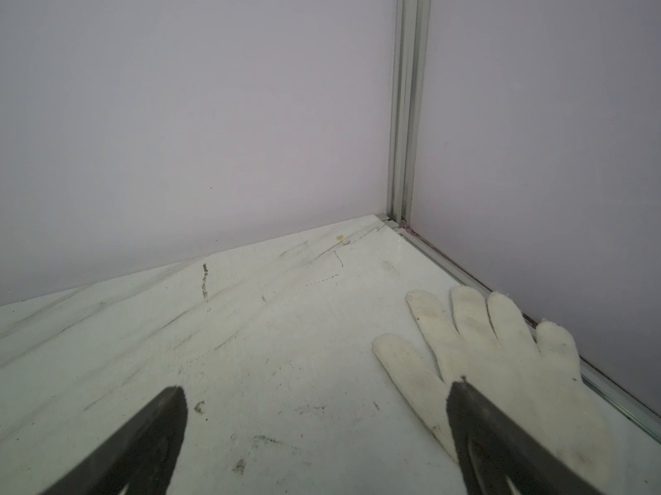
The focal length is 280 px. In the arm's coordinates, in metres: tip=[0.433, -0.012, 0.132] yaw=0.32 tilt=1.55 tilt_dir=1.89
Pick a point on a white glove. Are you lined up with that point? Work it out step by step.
White glove: at (500, 364)
Spot straight below the gripper: below the image
Gap right in the image ≈ 0.142 m
Gap up in the image ≈ 0.091 m
Image right, in the arm's axes = (cos(yaw), sin(yaw)) = (cos(0.32), sin(0.32)) = (0.949, 0.315)
Image up, in the arm's axes = (-sin(yaw), cos(yaw)) = (-0.315, 0.949)
Move = gap right × image right + gap up × image up = 0.142 × (0.949, 0.315) + 0.091 × (-0.315, 0.949) = (0.106, 0.131) m
Goal = tip + move = (0.433, -0.012) + (0.106, 0.131) = (0.539, 0.119) m
Distance to move = √(0.106² + 0.131²) = 0.169 m
Lined up (within 0.02 m)? 0.169 ≥ 0.02, so no
